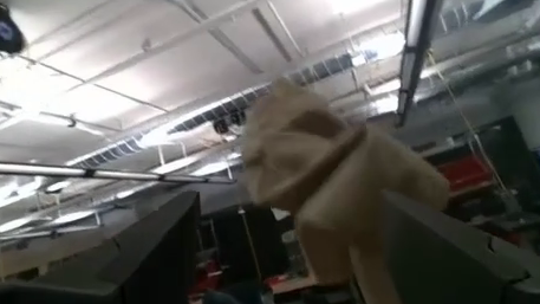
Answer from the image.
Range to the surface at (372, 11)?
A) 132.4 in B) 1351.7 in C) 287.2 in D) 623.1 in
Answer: A)
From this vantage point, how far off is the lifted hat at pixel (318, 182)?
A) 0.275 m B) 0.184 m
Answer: B)
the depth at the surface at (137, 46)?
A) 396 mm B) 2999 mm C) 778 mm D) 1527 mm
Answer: B)
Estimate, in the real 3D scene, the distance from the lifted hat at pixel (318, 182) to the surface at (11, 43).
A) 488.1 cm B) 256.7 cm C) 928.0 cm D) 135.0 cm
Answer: B)
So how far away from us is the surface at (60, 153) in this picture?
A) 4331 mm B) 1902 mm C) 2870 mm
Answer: A)
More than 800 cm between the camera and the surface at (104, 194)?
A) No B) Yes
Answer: A)
